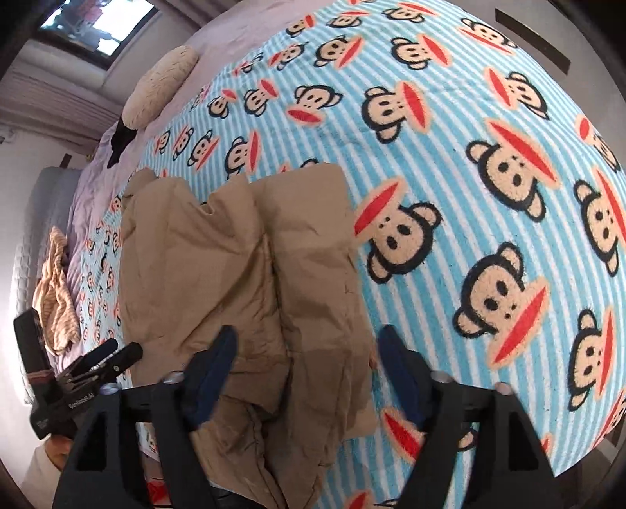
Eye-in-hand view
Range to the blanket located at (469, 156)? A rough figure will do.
About 15 cm.

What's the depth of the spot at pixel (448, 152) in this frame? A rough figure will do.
About 16 cm.

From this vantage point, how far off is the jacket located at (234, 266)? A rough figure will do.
About 15 cm.

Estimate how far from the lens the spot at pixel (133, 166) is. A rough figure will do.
About 56 cm.

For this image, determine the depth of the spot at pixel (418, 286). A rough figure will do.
About 17 cm.

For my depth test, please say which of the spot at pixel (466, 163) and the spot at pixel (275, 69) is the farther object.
The spot at pixel (275, 69).

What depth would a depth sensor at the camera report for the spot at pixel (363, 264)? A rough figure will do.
About 20 cm.

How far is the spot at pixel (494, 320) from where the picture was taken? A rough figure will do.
About 13 cm.

